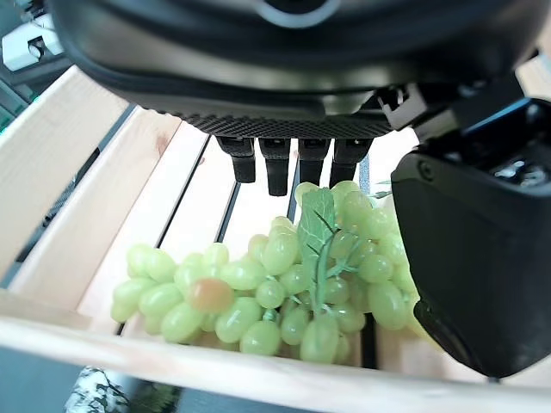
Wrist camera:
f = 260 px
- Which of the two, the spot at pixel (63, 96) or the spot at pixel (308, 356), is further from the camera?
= spot at pixel (63, 96)
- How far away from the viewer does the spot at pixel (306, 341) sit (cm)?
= 12.6
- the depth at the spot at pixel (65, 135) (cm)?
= 22.7
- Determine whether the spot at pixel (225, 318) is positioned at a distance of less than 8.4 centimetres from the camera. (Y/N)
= N
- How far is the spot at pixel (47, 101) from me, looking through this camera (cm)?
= 21.4
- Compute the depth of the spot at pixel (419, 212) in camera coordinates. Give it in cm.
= 6.8
